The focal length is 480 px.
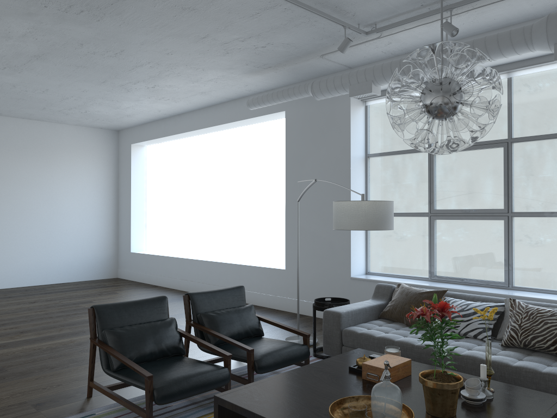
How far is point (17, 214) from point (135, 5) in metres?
6.44

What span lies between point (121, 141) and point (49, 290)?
139 inches

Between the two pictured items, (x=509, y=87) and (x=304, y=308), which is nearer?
(x=509, y=87)

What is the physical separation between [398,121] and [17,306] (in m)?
6.94

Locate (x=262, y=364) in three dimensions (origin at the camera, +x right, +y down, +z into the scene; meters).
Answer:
(-0.12, 1.16, 3.61)

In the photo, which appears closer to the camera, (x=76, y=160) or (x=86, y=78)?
(x=86, y=78)

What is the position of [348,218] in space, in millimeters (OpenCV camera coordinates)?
(478, 65, 3297)

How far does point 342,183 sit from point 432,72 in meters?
4.01

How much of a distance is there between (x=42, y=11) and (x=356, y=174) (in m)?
3.87

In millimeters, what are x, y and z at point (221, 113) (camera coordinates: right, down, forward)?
(-943, -1583, 8002)

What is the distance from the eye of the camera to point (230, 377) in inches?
136

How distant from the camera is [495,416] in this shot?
231 cm

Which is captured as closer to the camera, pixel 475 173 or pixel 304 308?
pixel 304 308

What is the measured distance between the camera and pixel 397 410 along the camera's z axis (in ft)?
7.13

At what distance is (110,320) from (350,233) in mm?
3330

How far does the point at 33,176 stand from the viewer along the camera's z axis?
30.8 ft

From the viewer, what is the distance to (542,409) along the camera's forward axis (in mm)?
2393

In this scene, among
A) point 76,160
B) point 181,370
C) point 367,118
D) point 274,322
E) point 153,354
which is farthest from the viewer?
point 76,160

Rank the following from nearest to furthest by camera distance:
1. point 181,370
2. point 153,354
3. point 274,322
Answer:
1. point 181,370
2. point 153,354
3. point 274,322

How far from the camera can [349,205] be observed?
329 cm

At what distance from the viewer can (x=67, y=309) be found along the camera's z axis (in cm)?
702

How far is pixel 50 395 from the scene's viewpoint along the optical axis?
3656mm

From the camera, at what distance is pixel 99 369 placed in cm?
429
